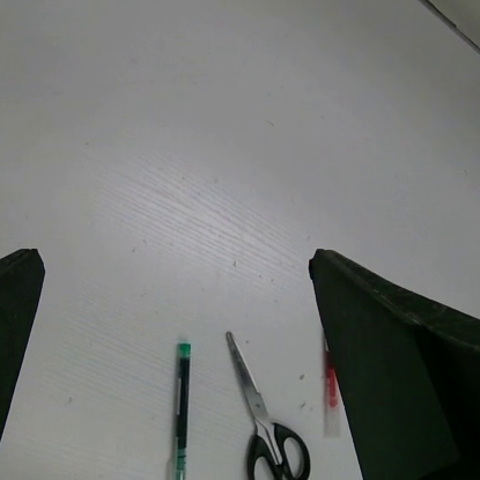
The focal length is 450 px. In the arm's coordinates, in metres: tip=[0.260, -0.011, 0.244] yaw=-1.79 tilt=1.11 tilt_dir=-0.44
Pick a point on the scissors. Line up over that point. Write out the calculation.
Scissors: pixel (268, 438)
Going straight down, the gripper lands at: (71, 275)
Error right in the picture ≈ 0.182 m
Error up in the picture ≈ -0.147 m
Picture right, in the arm's axes = (cos(yaw), sin(yaw)) = (cos(-1.79), sin(-1.79)) = (-0.217, -0.976)
Picture up, in the arm's axes = (-sin(yaw), cos(yaw)) = (0.976, -0.217)
Move = error right × picture right + error up × picture up = 0.182 × (-0.217, -0.976) + (-0.147) × (0.976, -0.217) = (-0.183, -0.146) m
Target = tip + move = (0.260, -0.011) + (-0.183, -0.146) = (0.077, -0.157) m
Length of the move = √((-0.183)² + (-0.146)²) = 0.234 m
Lined up before moving (within 0.02 m)? 0.234 ≥ 0.02, so no
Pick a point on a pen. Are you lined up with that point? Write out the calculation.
Pen: pixel (184, 347)
Going straight down, the gripper lands at: (71, 275)
Error right in the picture ≈ 0.097 m
Error up in the picture ≈ -0.060 m
Picture right, in the arm's axes = (cos(yaw), sin(yaw)) = (cos(-1.79), sin(-1.79)) = (-0.217, -0.976)
Picture up, in the arm's axes = (-sin(yaw), cos(yaw)) = (0.976, -0.217)
Move = error right × picture right + error up × picture up = 0.097 × (-0.217, -0.976) + (-0.060) × (0.976, -0.217) = (-0.080, -0.082) m
Target = tip + move = (0.260, -0.011) + (-0.080, -0.082) = (0.180, -0.093) m
Length of the move = √((-0.080)² + (-0.082)²) = 0.115 m
Lined up (within 0.02 m)? 0.115 ≥ 0.02, so no
